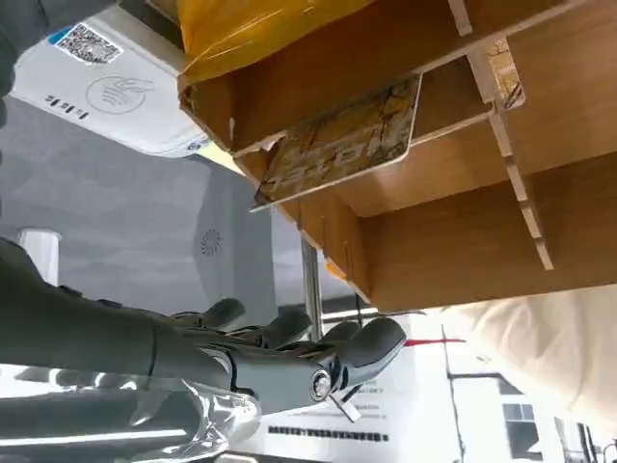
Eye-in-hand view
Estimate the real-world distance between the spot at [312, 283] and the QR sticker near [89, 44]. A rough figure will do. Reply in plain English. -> Going straight from the spot at [312, 283] to the QR sticker near [89, 44] covers 1503 millimeters.
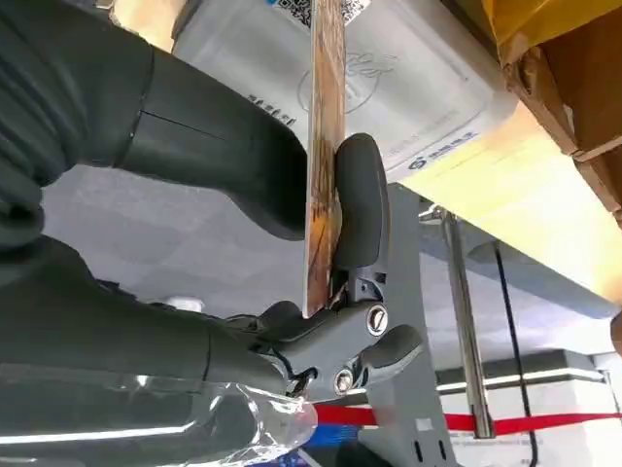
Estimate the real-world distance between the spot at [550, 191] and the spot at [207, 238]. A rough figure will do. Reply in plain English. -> Going straight from the spot at [550, 191] to the spot at [207, 238] covers 1944 millimeters.
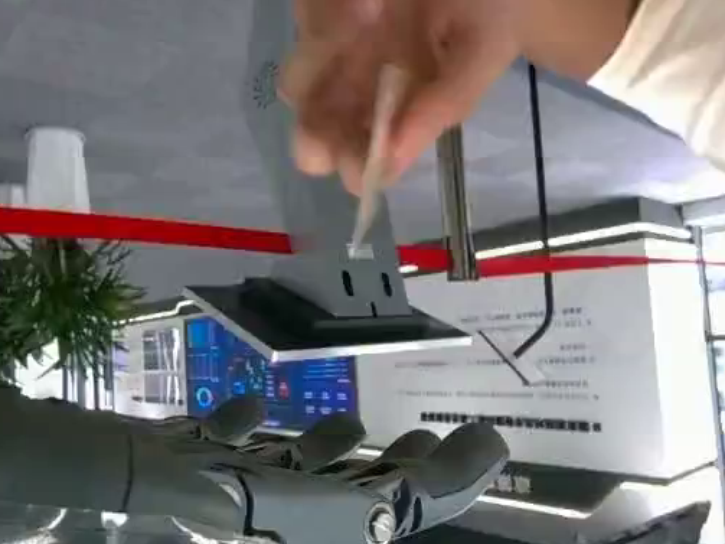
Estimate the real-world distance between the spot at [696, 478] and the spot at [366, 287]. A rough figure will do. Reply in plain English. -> Going straight from the spot at [696, 478] to the spot at [366, 287] covers 4782 millimeters.
